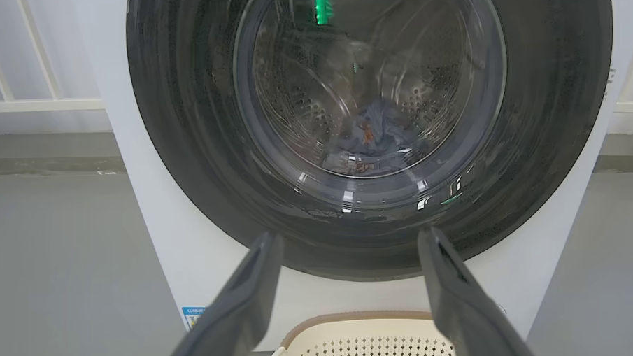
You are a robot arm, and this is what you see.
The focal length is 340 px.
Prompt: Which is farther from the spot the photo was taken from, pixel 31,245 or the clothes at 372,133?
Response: Pixel 31,245 lies farther out.

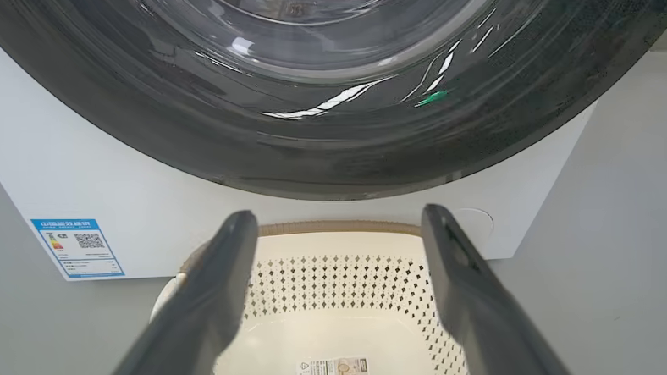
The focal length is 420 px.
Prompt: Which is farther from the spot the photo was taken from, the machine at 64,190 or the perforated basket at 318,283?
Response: The perforated basket lies farther out.

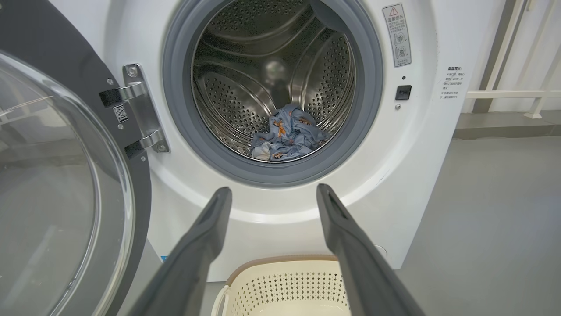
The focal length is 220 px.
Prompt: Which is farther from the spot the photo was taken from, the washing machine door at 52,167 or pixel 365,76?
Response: Pixel 365,76 lies farther out.

